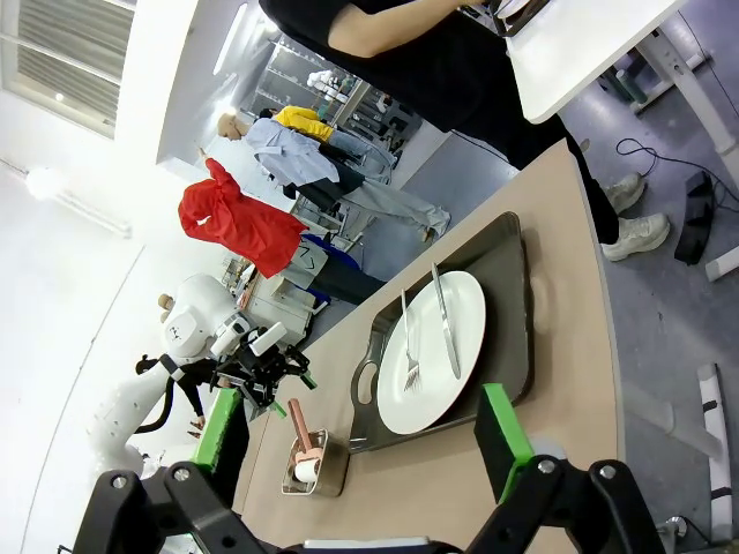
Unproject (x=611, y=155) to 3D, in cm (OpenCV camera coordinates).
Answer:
(109.0, -58.0, 161.7)

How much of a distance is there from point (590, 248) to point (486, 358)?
188mm

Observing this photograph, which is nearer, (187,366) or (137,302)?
(187,366)

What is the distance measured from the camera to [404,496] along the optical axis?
0.521 m

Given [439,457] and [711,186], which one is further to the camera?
[711,186]

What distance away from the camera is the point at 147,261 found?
4850 millimetres

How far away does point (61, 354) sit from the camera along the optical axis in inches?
146.34

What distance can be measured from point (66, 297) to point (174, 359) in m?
4.466

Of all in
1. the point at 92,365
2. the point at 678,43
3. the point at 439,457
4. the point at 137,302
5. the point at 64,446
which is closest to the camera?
the point at 439,457

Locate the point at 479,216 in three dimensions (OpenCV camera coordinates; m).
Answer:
(0.188, -0.115, 0.696)

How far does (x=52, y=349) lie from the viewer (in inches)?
144.36

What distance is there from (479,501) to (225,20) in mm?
4141

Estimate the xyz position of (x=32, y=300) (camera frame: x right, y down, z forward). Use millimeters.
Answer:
(-3862, 198, 3684)

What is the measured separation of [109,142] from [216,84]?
4.552 ft

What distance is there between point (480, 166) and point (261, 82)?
377.8 centimetres

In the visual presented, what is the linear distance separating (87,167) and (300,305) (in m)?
3.192

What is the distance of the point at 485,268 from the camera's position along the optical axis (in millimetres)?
599

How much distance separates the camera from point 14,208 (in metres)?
3.822

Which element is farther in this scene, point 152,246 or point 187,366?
point 152,246

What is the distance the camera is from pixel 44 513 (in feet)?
9.563

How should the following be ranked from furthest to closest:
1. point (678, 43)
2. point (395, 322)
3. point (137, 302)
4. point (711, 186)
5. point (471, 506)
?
1. point (137, 302)
2. point (678, 43)
3. point (711, 186)
4. point (395, 322)
5. point (471, 506)

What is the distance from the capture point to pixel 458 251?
64.3 centimetres

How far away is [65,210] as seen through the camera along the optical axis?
14.108 feet
